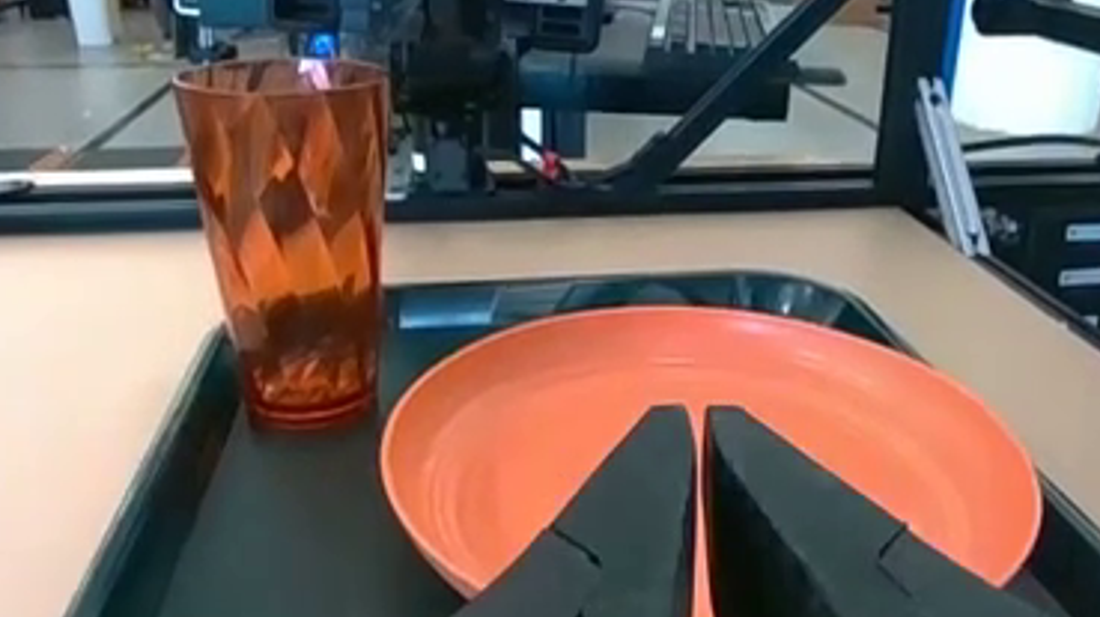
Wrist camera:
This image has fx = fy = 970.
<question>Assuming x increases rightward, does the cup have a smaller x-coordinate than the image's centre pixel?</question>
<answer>yes</answer>
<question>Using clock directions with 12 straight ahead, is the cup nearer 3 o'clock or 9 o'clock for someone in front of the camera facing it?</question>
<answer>3 o'clock</answer>
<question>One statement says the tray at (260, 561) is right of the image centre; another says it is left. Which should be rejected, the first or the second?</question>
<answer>the first</answer>
